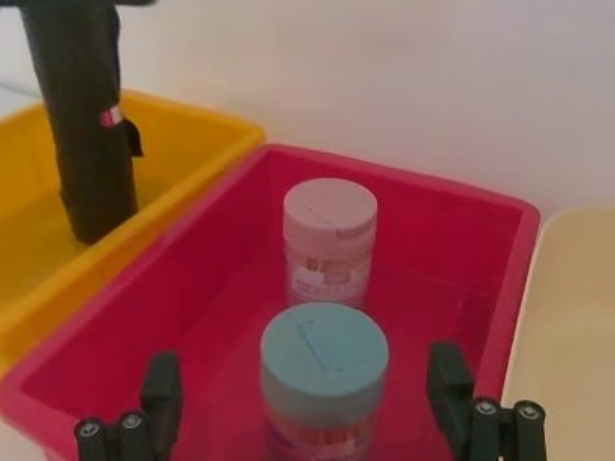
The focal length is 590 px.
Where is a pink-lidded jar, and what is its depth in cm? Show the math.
Location: (329, 213)
Opposite edges: (286, 242), (373, 242)
Size in pixels = 373 - 286 = 87 px
Real size ≈ 4.5 cm
Distance = focal length * real size / size in pixels = 590 * 4.5 / 87 = 30.5 cm
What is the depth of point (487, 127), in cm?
40.0
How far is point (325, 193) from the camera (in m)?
0.316
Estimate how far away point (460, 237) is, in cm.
35.7
